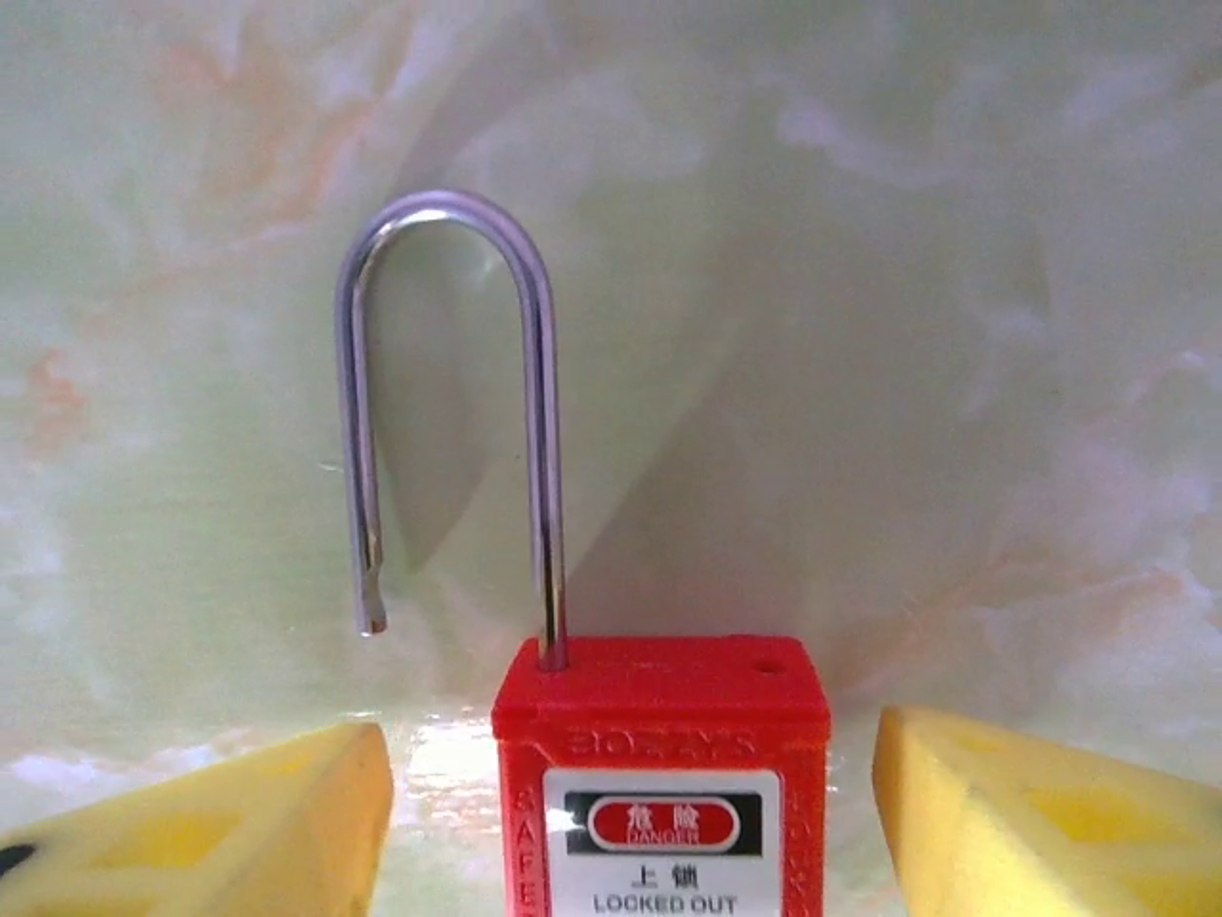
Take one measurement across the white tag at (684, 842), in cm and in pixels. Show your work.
Actual span ≈ 2.7 cm
Edges: (548, 842), (779, 842)
Span in the image = 779 - 548 = 231 px
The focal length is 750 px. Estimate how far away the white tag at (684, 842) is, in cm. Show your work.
Depth = focal length * actual span / span in the image = 750 * 2.7 / 231 = 8.8 cm
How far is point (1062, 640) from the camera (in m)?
0.10
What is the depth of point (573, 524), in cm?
10.1
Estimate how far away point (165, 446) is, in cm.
10.3
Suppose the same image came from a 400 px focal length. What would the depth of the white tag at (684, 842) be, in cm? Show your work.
Depth = focal length * actual span / span in the image = 400 * 2.7 / 231 = 4.7 cm
